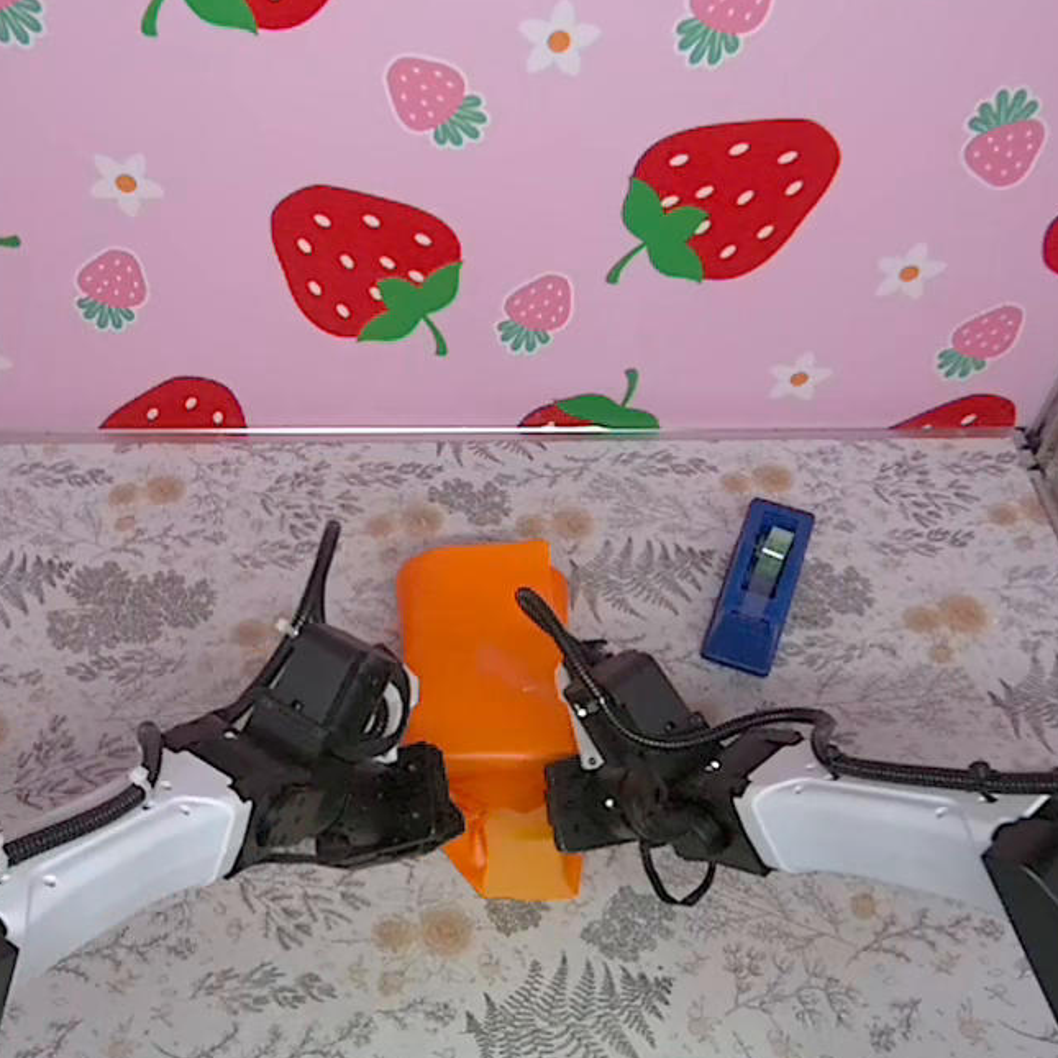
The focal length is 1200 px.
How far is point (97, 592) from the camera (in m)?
1.115
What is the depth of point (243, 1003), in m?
0.876
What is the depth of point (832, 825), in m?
0.628
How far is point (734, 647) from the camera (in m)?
1.044
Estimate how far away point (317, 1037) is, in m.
0.859
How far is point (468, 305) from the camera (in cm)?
116.6
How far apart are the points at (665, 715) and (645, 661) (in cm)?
3.6
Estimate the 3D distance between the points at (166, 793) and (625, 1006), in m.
0.445
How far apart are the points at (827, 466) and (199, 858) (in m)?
0.848
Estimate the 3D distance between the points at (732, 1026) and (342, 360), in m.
0.700
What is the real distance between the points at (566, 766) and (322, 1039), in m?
0.263
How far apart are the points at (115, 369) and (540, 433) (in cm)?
44.5
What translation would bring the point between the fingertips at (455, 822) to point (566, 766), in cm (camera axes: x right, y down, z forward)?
8.0, -4.3, -1.4
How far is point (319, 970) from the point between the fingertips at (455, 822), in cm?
15.2
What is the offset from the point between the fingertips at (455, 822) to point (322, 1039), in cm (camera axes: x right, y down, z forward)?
-9.6, 15.2, -1.5
